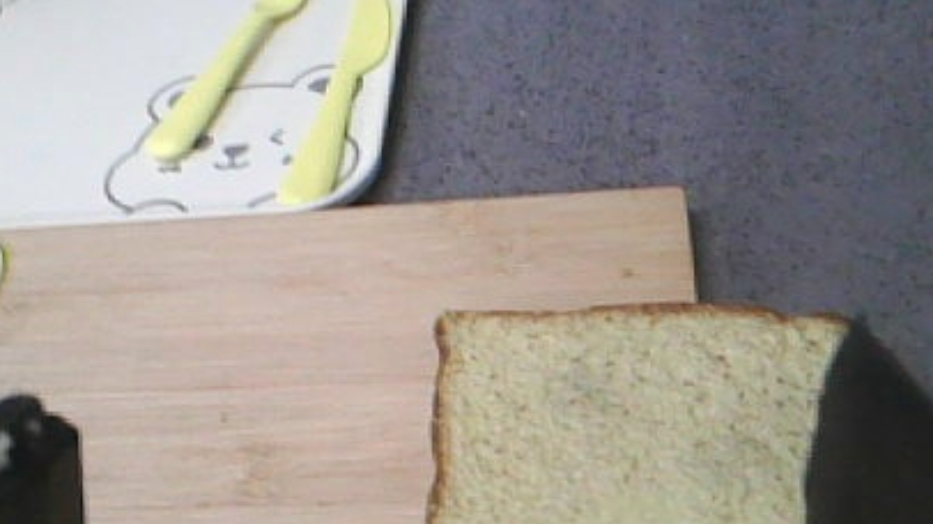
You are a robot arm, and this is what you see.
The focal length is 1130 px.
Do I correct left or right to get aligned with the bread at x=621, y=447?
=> right
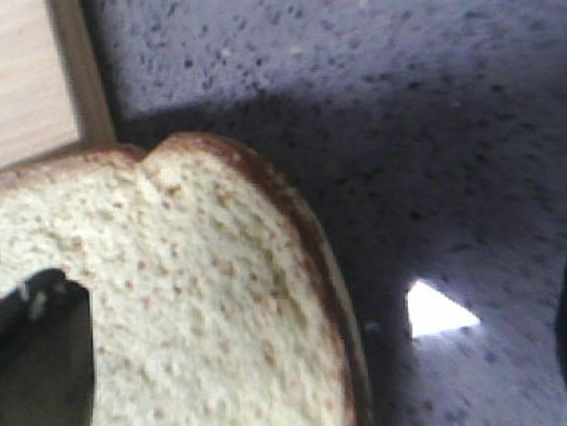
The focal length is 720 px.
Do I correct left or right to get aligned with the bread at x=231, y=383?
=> left
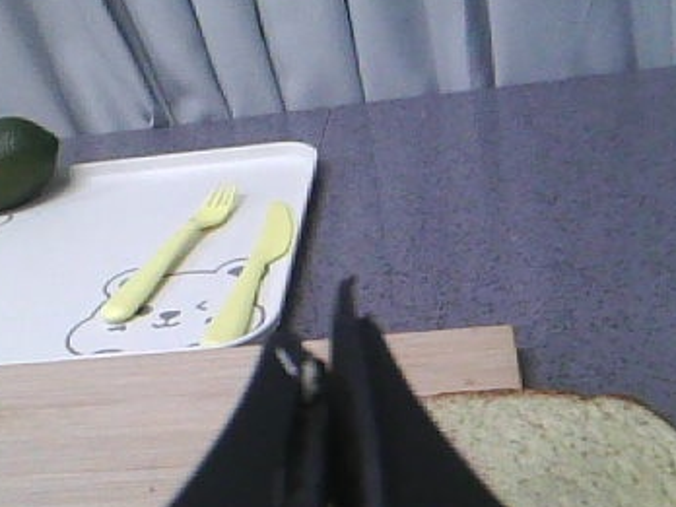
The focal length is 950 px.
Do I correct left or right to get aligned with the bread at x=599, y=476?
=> right
